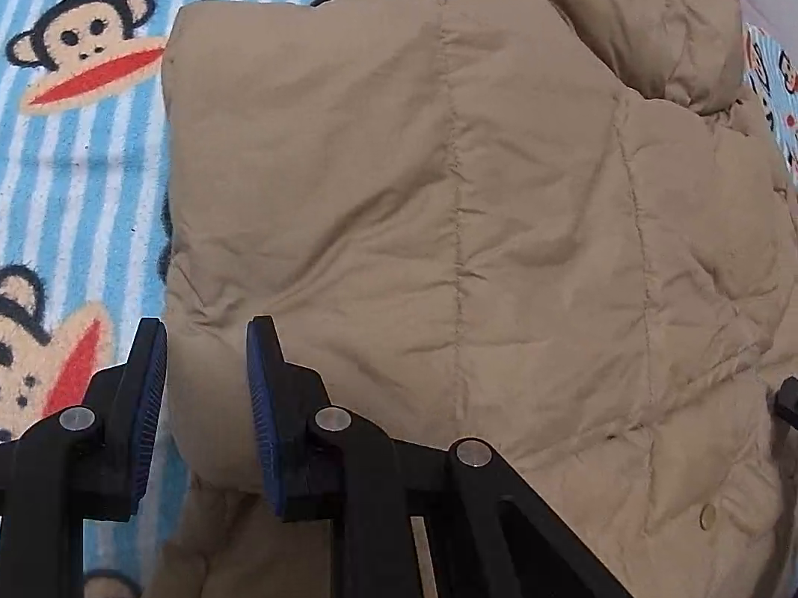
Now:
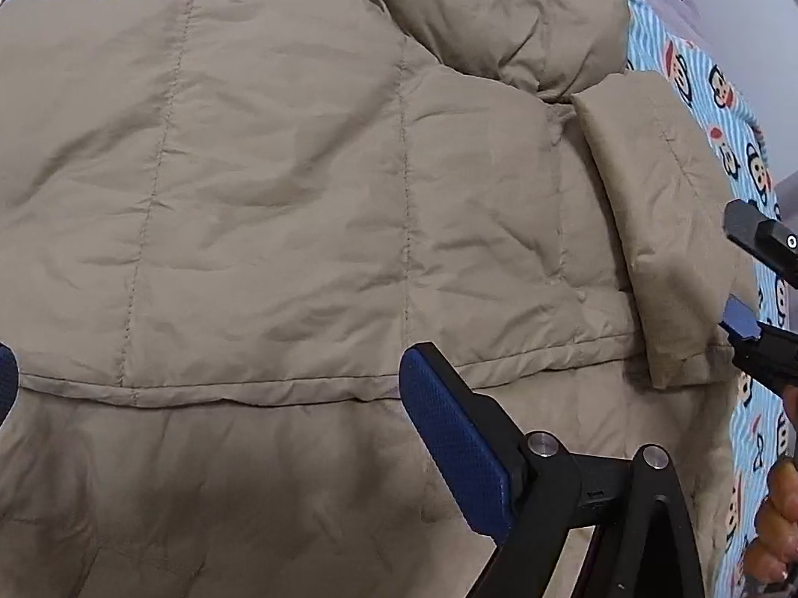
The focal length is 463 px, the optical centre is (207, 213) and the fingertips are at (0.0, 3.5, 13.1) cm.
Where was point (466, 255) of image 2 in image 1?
[679, 287]
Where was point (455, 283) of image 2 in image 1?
[676, 316]
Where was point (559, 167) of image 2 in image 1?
[722, 188]
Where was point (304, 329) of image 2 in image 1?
[596, 384]
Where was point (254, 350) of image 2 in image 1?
[566, 414]
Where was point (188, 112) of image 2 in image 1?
[475, 161]
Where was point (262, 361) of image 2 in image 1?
[567, 423]
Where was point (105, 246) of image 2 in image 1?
[421, 330]
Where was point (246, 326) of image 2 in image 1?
[556, 394]
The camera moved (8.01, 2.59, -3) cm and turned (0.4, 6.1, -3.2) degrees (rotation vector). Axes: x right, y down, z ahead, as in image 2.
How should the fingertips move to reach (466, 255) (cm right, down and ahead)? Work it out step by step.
In image 1: (679, 287)
Lens distortion: too large to triangulate
Depth ≈ 15.7 cm
Right of the camera ≈ 9.9 cm
Down from the camera ≈ 1.6 cm
From the fingertips = (right, down, depth) - fingertips = (9.9, 1.6, 15.7) - (0.0, 3.5, 13.1) = (9.9, -1.9, 2.6) cm
Between the fingers? no
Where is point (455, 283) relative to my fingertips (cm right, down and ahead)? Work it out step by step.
In image 1: (676, 316)
Lens distortion: too large to triangulate
Depth ≈ 15.3 cm
Right of the camera ≈ 9.2 cm
Down from the camera ≈ 2.6 cm
From the fingertips = (right, down, depth) - fingertips = (9.2, 2.6, 15.3) - (0.0, 3.5, 13.1) = (9.2, -0.9, 2.2) cm
Between the fingers? no
